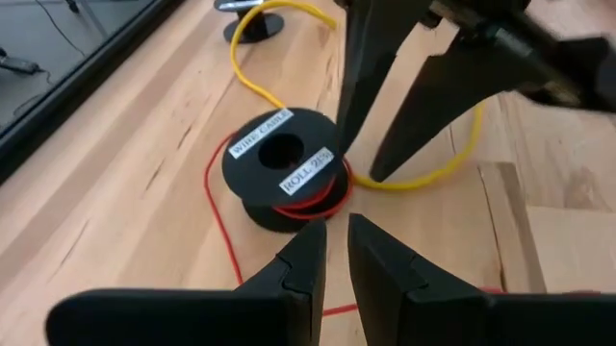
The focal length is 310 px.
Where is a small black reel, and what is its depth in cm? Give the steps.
Location: (268, 158)
Opposite edges: (257, 116), (318, 213)
Size in pixels = √((318 - 257)² + (213 - 116)²) = 115 px
True size ≈ 6.8 cm
Depth = focal length · true size / size in pixels = 310 · 6.8 / 115 = 18.3 cm
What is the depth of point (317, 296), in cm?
6.2
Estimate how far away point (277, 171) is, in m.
0.16
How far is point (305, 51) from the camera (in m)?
0.30
